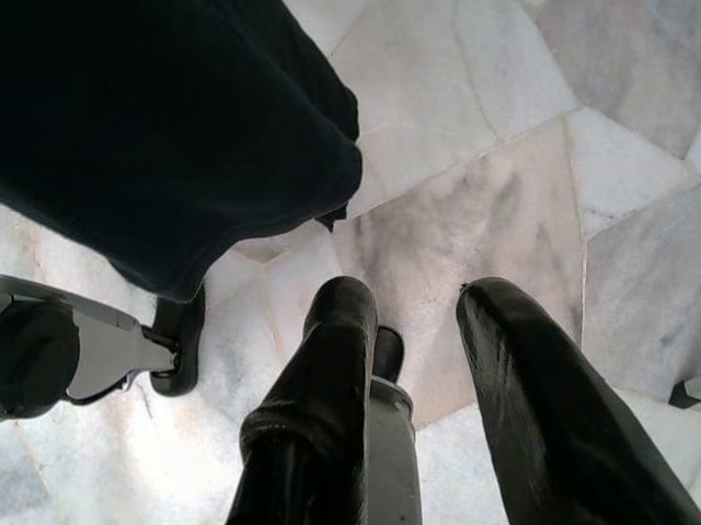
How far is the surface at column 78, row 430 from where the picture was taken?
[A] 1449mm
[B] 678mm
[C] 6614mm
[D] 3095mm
B

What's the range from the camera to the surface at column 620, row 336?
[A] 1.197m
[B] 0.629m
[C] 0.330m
B

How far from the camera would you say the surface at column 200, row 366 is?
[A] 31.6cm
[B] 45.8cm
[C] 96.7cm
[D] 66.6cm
D

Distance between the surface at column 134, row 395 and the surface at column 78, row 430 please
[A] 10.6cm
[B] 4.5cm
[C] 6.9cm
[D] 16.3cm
A

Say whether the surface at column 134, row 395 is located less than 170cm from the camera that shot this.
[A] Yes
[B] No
A

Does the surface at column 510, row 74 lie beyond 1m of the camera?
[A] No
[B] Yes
A

